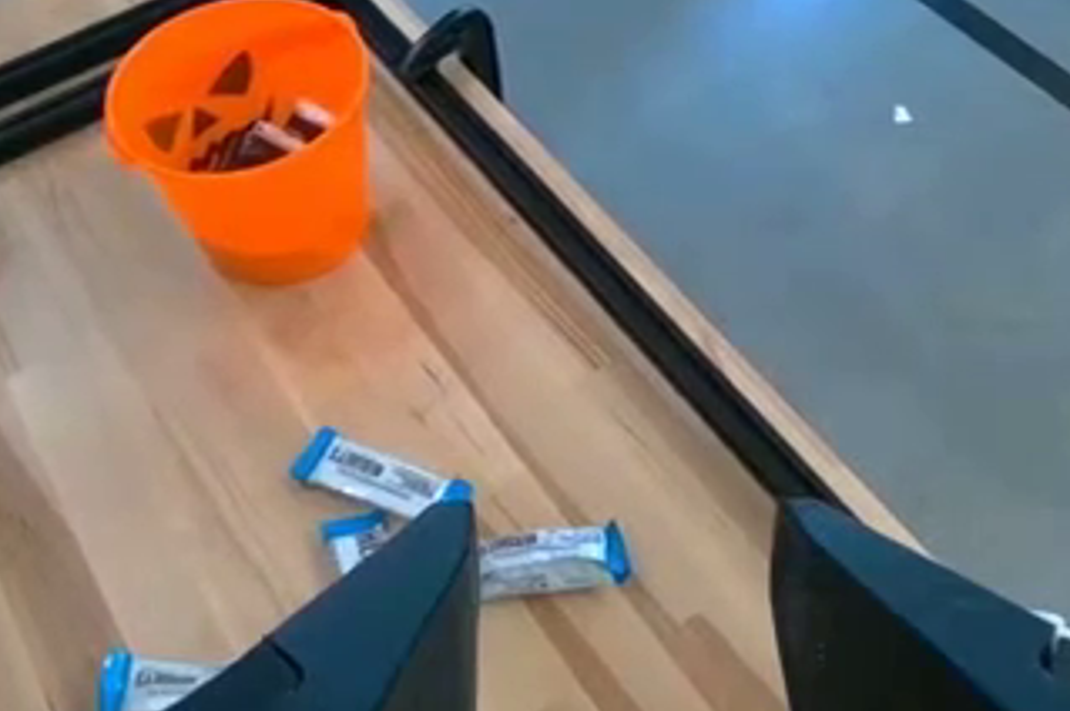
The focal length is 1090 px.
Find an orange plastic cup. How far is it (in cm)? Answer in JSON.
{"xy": [259, 55], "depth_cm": 67.4}
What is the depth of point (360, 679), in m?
0.068
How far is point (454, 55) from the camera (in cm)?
76.2
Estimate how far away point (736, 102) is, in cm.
197.0
